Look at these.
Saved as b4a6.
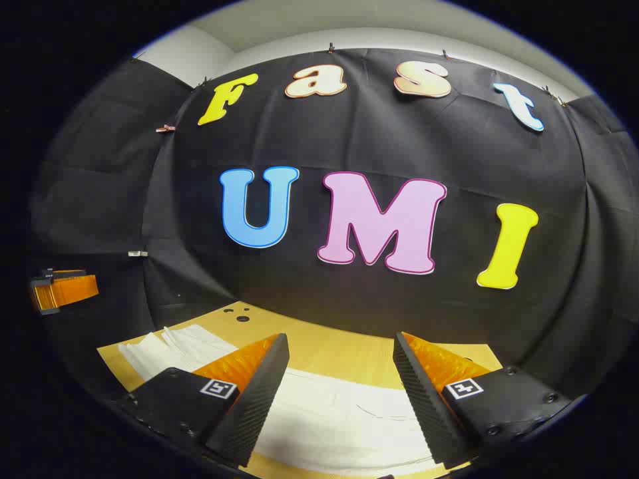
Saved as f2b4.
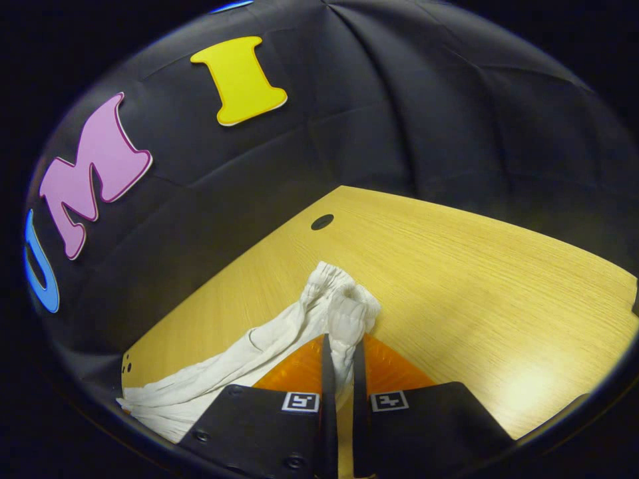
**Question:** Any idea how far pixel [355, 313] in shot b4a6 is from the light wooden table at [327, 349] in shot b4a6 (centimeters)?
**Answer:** The distance is about 17.6 cm.

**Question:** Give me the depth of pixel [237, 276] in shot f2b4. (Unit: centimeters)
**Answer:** Maybe 45.0 cm.

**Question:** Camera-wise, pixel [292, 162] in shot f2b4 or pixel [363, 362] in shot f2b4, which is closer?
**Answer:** I'd say pixel [363, 362] in shot f2b4.

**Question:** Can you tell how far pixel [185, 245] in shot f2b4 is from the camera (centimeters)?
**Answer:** Roughly 45.1 cm.

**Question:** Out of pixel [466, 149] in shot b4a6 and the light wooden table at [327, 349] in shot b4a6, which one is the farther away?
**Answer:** Farther: the light wooden table at [327, 349] in shot b4a6

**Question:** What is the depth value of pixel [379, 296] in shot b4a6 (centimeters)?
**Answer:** Close to 65.0 cm.

